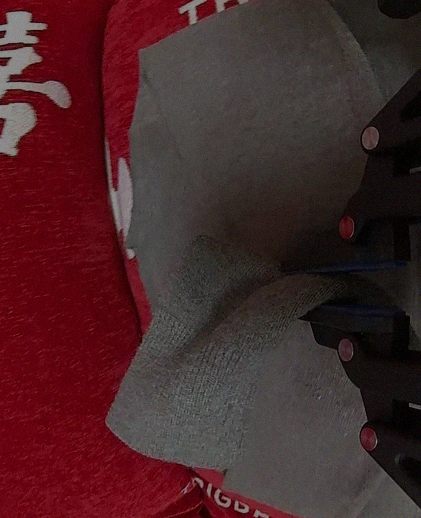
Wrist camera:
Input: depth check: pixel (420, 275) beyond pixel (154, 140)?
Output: nope
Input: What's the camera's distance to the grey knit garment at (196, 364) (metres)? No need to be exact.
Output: 0.10 m
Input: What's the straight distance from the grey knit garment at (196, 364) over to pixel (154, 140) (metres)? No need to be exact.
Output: 0.18 m
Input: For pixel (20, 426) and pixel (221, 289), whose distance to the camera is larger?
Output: pixel (20, 426)
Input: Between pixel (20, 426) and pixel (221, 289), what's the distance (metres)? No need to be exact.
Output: 0.24 m
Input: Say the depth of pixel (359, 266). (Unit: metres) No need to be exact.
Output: 0.07 m
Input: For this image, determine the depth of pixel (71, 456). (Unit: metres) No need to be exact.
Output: 0.22 m
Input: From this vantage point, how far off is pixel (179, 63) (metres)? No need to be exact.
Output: 0.17 m
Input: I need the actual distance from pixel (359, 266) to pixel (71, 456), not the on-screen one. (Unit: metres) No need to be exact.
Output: 0.31 m
